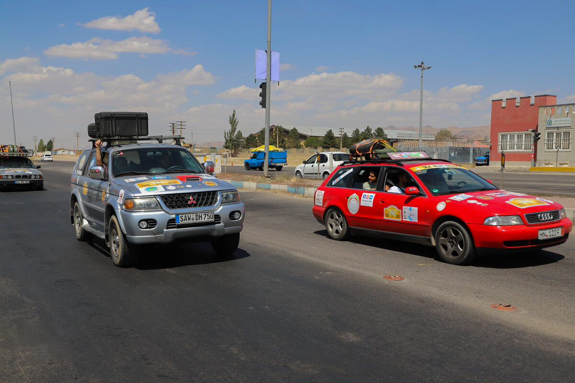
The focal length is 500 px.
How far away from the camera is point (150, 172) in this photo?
7.60 m

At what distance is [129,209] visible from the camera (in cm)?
648

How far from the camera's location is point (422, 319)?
4637 mm

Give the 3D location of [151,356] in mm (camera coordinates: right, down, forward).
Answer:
(-1050, 1280, 3838)

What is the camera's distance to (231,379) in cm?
342

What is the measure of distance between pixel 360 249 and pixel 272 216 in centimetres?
469

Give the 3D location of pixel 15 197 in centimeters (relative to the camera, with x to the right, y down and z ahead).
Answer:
(-986, 23, 1800)

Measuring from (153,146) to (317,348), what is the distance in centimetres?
513

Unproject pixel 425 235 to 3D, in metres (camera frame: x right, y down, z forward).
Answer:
(2.06, 0.65, 7.39)

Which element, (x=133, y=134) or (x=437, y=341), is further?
(x=133, y=134)

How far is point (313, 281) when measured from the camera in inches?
240

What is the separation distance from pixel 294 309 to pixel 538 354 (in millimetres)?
2183

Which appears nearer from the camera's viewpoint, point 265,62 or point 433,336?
point 433,336

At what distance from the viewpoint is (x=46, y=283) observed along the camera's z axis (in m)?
6.14

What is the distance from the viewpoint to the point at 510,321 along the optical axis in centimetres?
457

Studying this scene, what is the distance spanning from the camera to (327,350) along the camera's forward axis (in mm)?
3916

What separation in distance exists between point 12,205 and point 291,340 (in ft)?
47.1

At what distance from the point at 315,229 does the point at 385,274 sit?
4134 mm

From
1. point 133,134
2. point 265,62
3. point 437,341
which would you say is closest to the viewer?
point 437,341

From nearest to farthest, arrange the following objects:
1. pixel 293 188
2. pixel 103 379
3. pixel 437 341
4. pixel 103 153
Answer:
pixel 103 379, pixel 437 341, pixel 103 153, pixel 293 188

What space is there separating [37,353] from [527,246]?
573cm

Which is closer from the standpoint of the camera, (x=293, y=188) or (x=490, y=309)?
(x=490, y=309)

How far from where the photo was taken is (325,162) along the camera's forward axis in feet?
86.6
